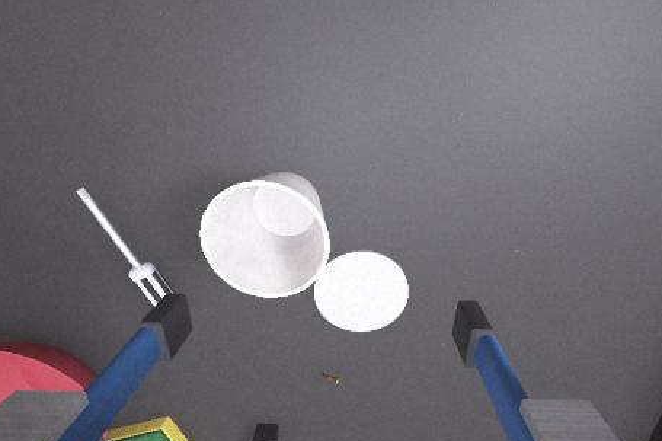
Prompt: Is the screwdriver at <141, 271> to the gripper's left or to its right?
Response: left

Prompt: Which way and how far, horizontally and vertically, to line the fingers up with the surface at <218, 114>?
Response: left by 102 mm and up by 53 mm

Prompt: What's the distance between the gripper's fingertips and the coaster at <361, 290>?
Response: 239 mm

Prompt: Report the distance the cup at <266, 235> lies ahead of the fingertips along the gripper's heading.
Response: 197 mm

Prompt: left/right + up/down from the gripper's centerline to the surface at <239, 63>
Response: left by 80 mm and up by 90 mm

